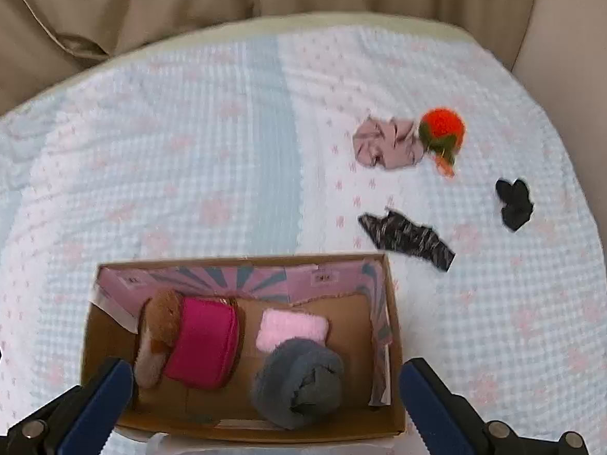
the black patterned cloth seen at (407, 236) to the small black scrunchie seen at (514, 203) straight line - 190 millimetres.
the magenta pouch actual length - 104 millimetres.
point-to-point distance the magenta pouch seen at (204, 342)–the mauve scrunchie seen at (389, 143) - 359 millimetres.
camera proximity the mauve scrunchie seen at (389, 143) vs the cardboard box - The cardboard box.
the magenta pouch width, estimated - 71 millimetres.
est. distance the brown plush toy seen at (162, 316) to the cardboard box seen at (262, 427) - 168 millimetres.
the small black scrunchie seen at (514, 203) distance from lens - 339 millimetres.
